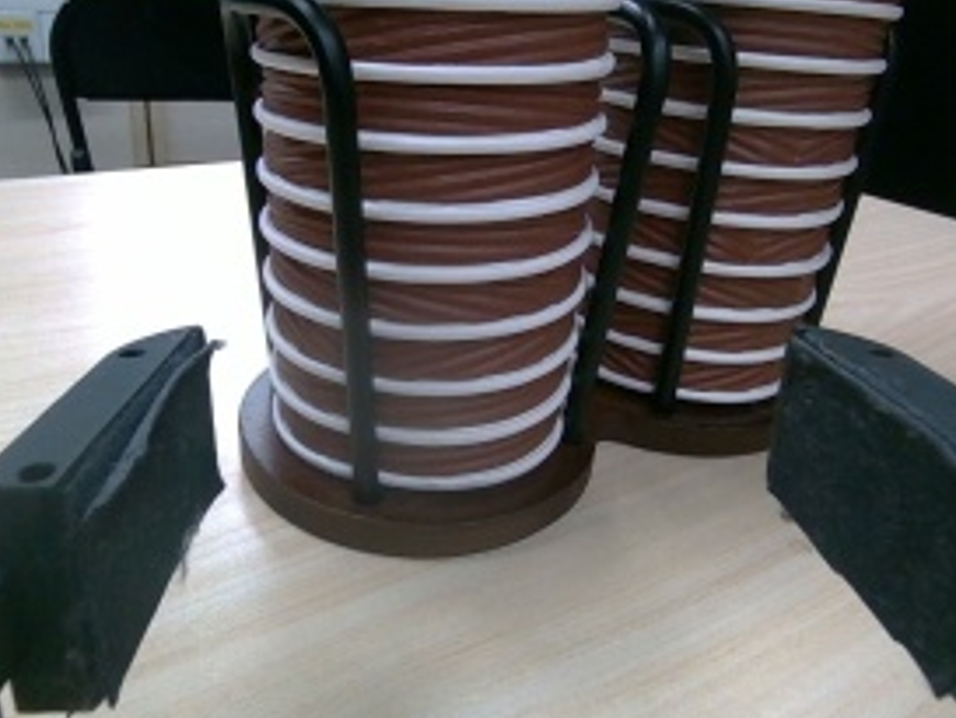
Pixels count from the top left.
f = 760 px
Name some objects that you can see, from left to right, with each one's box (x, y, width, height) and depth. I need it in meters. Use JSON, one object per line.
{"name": "white power outlet", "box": [32, 11, 24, 52], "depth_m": 1.351}
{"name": "black metal cup holder", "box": [805, 28, 95, 298], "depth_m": 0.228}

